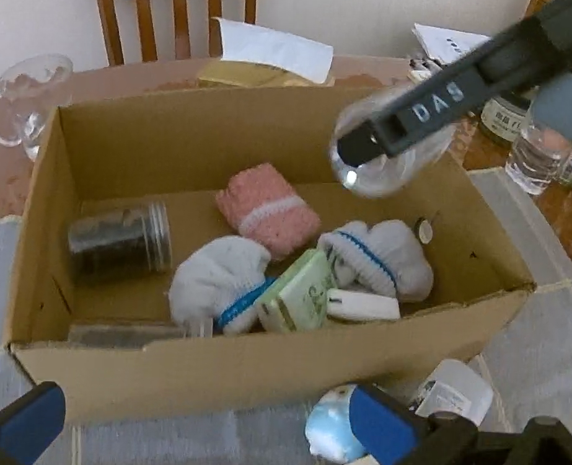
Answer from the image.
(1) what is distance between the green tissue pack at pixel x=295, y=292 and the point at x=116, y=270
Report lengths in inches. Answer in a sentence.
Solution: Between the green tissue pack at pixel x=295, y=292 and the point at x=116, y=270, the distance is 5.1 inches.
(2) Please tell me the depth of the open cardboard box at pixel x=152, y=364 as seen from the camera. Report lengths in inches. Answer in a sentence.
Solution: The depth at the open cardboard box at pixel x=152, y=364 is 7.8 inches.
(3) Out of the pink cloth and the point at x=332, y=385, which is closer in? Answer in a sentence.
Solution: Out of the pink cloth and the point at x=332, y=385, closest to the camera is the point at x=332, y=385.
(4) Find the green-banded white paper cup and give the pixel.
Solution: I can't spot any green-banded white paper cup.
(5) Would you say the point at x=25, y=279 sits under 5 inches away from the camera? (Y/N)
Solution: N.
